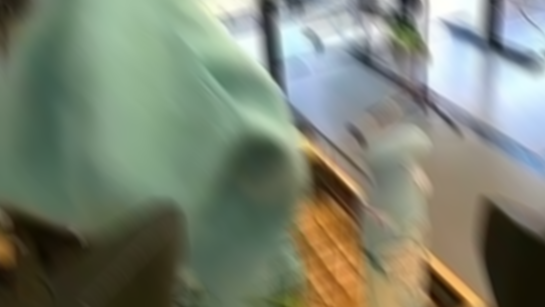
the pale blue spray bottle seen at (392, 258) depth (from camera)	0.503 m.
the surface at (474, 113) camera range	2.779 m.
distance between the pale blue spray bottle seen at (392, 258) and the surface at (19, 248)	0.514 m.
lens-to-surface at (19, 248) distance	0.771 m.
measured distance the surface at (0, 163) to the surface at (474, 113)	2.761 m.
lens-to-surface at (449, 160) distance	2.466 m.
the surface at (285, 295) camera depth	0.636 m.
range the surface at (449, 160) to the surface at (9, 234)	2.001 m.
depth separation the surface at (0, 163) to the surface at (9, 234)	0.558 m.
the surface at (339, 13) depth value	3.912 m.
